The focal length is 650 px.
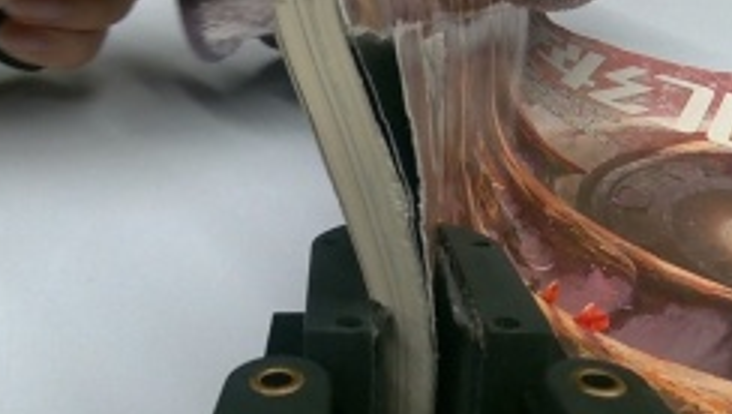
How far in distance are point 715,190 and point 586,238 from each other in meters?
0.06

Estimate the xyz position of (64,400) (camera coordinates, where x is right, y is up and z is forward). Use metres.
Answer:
(-0.068, -0.044, 0.143)

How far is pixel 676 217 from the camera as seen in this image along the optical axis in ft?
0.66

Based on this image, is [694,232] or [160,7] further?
[160,7]

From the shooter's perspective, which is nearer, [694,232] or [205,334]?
[205,334]

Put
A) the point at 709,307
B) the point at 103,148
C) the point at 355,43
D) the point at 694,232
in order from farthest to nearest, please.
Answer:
the point at 103,148, the point at 694,232, the point at 709,307, the point at 355,43

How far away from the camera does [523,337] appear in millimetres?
75

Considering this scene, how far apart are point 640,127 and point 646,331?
9.9 centimetres

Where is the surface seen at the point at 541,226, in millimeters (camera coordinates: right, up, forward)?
(51, -6, 192)

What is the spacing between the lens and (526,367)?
75 mm

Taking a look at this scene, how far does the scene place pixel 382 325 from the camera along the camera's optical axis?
7.9 centimetres

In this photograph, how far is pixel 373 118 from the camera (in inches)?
3.01

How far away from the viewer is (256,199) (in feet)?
0.67

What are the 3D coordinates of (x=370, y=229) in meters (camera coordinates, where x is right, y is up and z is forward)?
(0.001, -0.003, 0.079)

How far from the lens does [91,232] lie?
0.19 m

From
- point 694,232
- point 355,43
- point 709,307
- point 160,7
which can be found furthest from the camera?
point 160,7

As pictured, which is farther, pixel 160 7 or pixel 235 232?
pixel 160 7

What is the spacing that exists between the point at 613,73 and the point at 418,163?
0.695 feet

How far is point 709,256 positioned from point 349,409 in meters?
0.15

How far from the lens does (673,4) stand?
351mm

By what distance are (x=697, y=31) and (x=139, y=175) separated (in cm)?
27.1

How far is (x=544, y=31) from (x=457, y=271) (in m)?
0.23

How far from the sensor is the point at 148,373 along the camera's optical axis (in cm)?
15.0
